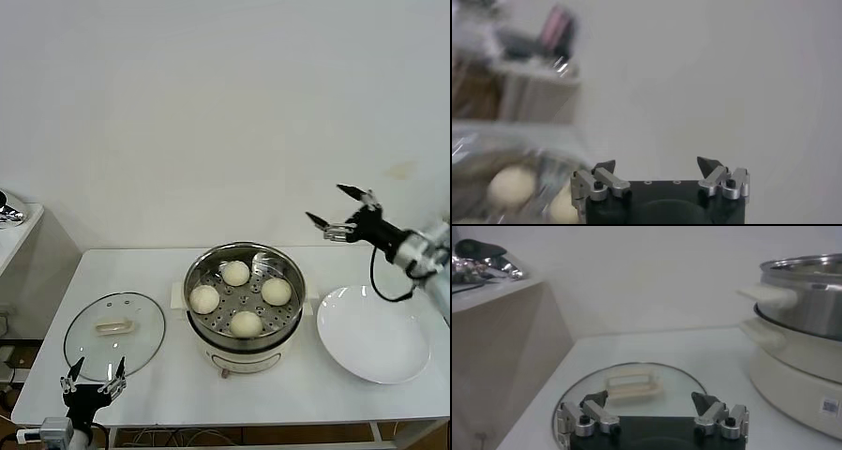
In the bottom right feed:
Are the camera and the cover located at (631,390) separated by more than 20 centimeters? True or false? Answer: true
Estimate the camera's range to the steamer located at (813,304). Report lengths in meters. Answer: The steamer located at (813,304) sits about 0.272 meters away.
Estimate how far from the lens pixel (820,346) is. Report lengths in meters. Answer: 0.277 meters or so.
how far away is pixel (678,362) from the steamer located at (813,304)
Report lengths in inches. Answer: Looks like 12.1 inches.
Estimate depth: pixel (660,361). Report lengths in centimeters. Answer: 54.5 centimeters from the camera.
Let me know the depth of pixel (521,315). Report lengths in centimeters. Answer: Looks like 70.0 centimeters.
